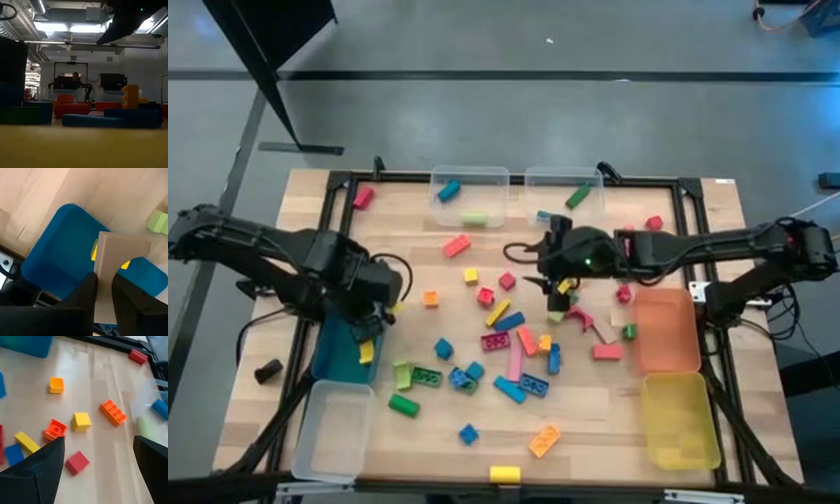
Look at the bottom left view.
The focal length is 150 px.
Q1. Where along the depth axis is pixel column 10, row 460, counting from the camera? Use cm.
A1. 25.0

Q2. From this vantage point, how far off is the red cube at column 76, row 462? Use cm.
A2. 26.5

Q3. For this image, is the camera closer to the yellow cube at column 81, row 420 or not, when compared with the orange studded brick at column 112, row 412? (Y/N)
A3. Y

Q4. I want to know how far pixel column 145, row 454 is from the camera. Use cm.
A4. 8.8

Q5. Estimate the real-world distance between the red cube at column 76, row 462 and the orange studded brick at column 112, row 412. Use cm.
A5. 15.7

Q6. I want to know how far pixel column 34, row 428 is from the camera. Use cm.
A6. 30.4

